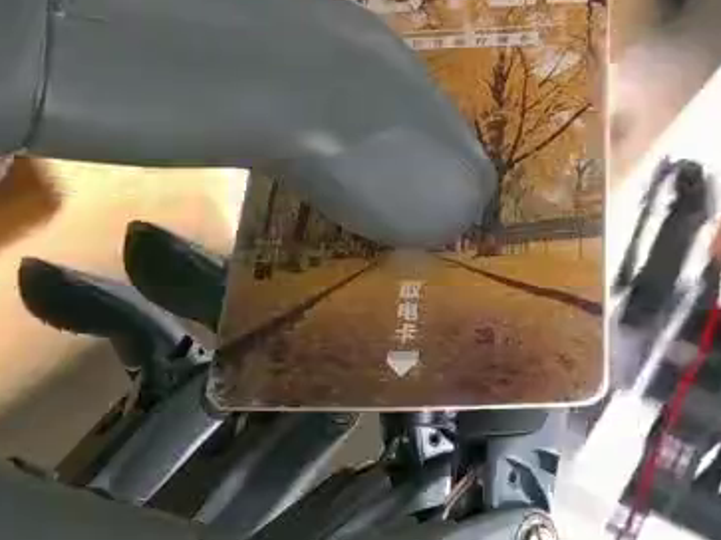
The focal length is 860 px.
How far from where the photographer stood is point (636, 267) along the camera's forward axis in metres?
0.960

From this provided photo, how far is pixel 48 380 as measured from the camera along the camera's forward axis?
61.3 cm

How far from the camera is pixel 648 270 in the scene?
3.121 ft

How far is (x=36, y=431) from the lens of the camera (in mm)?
568

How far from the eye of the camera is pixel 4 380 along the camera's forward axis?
58.0cm

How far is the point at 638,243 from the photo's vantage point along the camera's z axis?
3.135ft

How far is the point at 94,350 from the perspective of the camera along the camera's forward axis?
63.7cm
